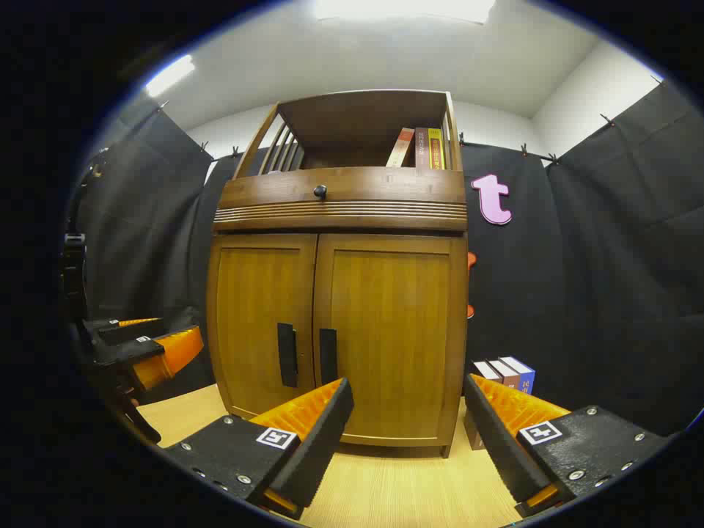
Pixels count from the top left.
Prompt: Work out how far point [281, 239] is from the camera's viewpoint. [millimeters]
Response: 454 mm

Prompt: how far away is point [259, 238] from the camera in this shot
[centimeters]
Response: 46.6 cm

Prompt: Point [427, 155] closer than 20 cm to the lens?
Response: No

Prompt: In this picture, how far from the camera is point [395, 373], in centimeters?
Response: 37.2 cm

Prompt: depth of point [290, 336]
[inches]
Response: 15.6 in

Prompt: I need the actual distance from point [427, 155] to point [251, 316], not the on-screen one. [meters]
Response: 0.594 m

